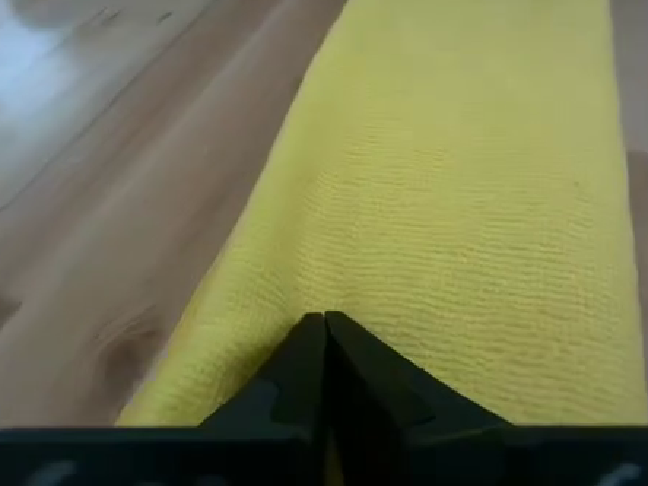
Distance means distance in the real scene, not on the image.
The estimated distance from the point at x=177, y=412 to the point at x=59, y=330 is 4.3 centimetres.
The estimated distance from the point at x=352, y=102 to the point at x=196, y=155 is 5.6 centimetres.
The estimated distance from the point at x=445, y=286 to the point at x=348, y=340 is 4.1 centimetres.
